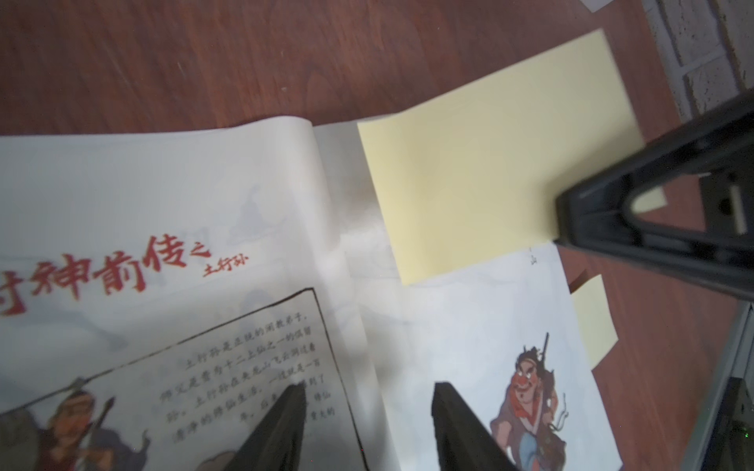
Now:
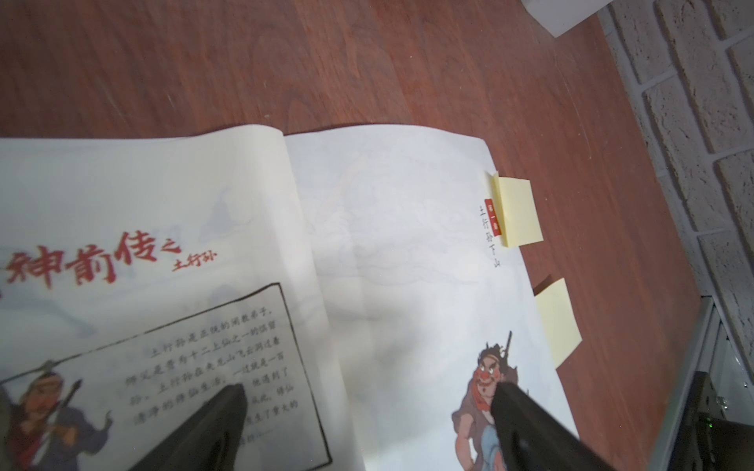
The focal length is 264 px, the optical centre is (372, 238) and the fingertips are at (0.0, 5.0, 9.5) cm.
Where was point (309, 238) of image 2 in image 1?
[341, 238]
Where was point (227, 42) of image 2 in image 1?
[242, 5]
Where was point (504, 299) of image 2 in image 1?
[541, 298]
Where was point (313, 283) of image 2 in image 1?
[348, 288]
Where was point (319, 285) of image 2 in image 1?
[353, 289]
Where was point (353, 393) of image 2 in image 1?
[389, 400]
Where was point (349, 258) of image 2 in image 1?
[383, 258]
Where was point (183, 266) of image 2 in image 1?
[214, 271]
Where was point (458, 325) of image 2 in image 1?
[494, 328]
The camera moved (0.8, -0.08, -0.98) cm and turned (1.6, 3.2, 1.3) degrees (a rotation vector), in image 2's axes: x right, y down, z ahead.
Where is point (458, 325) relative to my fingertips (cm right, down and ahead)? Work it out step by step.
Match in image 1: (494, 328)
Lens distortion: small
With the camera's turn undone = (494, 328) rotated by (-1.6, -3.2, -1.3) degrees = (480, 331)
Disparity in x = 480 - 458 = 22 px
Pixels from centre = 480 - 372 = 108 px
Depth = (focal length * move right - pixels from centre * move ahead) / disparity = (264 * 0.8 - 108 * (-0.98)) / 22 = (211.2 - (-105.84)) / 22 = 317.04 / 22 = 14.4 cm
Right of the camera ~ 4.7 cm
Down from the camera ~ 4.5 cm
Offset = (right, down, depth) - fingertips = (4.7, 4.5, 14.4) - (0.0, 5.0, 9.5) = (4.7, -0.5, 4.9) cm
Between the fingers? no
